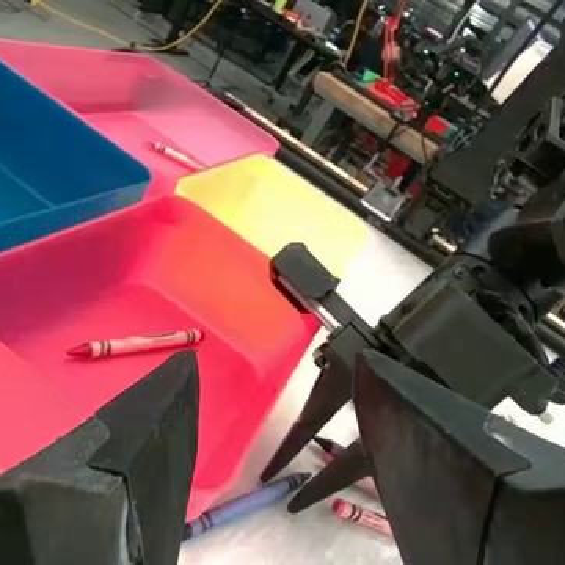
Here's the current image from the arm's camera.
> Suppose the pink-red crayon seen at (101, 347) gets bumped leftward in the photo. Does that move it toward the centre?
no
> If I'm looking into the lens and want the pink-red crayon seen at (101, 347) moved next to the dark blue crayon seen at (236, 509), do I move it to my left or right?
left
